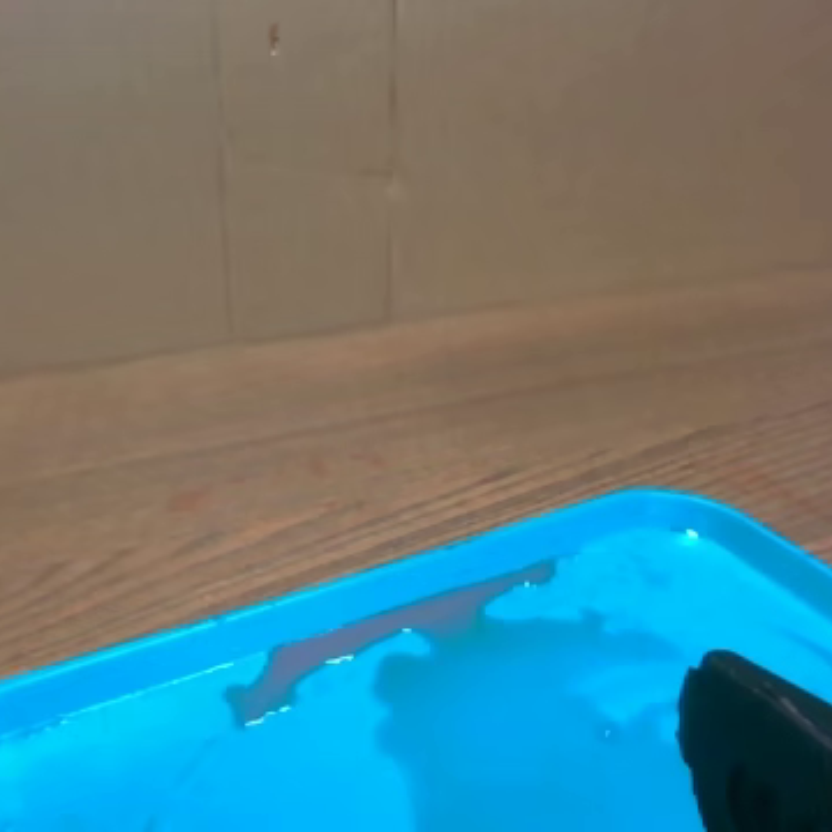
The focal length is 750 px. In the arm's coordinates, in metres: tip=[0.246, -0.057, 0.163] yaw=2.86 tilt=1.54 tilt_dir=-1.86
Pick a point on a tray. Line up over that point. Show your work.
Tray: pixel (440, 694)
Spot straight below the gripper: below the image
Offset right in the image ≈ 0.051 m
Offset up in the image ≈ 0.151 m
Image right, in the arm's axes = (cos(yaw), sin(yaw)) = (cos(2.86), sin(2.86)) = (-0.961, 0.278)
Image up, in the arm's axes = (-sin(yaw), cos(yaw)) = (-0.278, -0.961)
Move = offset right × image right + offset up × image up = 0.051 × (-0.961, 0.278) + 0.151 × (-0.278, -0.961) = (-0.091, -0.131) m
Goal = tip + move = (0.246, -0.057) + (-0.091, -0.131) = (0.155, -0.188) m
Distance to move = √((-0.091)² + (-0.131)²) = 0.160 m
Lined up to begin with (within 0.02 m)? 0.160 ≥ 0.02, so no
